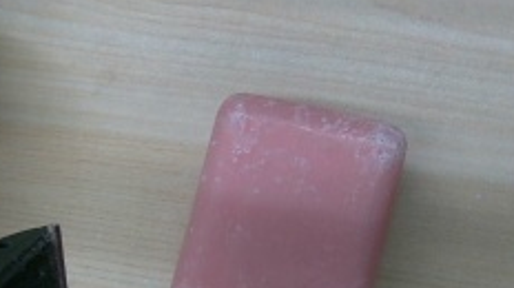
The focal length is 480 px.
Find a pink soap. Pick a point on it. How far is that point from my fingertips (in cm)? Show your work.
Where the fingertips would meet: pixel (296, 238), depth ≈ 11.2 cm
Pink soap: pixel (284, 247), depth ≈ 12.4 cm
Ahead = object depth - fingertip depth = 12.4 - 11.2 = 1.2 cm
Right of the fingertips ≈ -0.2 cm
Down from the fingertips ≈ 0.3 cm
Straight-line distance = sqrt(ahead^2 + right^2 + down^2) = sqrt(1.2^2 + (-0.2)^2 + 0.3^2) = 1.3 cm
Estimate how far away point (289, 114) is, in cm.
12.8
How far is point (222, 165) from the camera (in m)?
0.129
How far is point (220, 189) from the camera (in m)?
0.128
